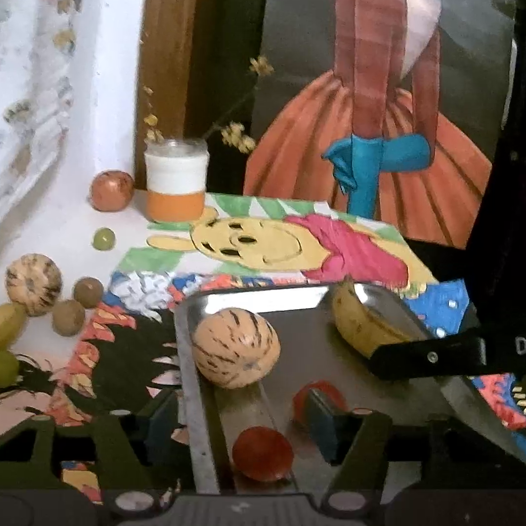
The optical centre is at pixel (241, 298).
Identify the small banana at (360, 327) and give its position relative to the camera as x, y, z in cm, using the axes x right, y down, z forward.
=> (9.2, 1.5, 26.7)
